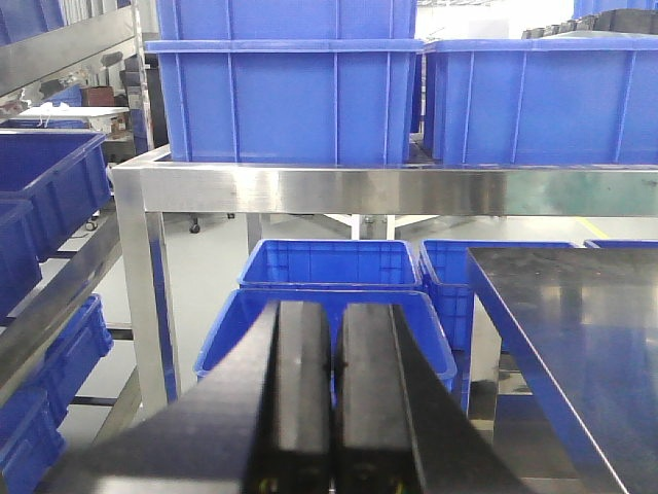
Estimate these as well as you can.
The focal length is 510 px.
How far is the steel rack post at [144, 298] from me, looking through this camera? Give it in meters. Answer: 0.686m
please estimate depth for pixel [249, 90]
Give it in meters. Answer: 0.660m
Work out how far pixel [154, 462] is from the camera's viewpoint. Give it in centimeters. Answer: 6.2cm
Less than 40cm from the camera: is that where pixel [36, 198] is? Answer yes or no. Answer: No
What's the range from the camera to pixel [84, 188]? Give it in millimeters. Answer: 1144mm
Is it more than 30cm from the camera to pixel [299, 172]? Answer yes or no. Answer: Yes
